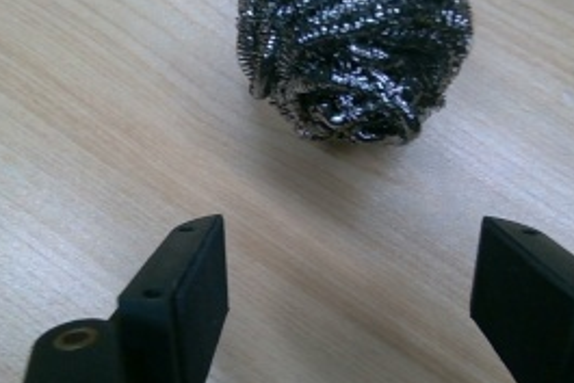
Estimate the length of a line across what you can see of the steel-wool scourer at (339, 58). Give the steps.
Physical span ≈ 5.0 cm
Edge pixels: (239, 58), (466, 58)
Span in pixels = 466 - 239 = 227 px
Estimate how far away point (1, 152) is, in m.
0.132
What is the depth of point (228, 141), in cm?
13.4
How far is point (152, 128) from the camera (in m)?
0.134
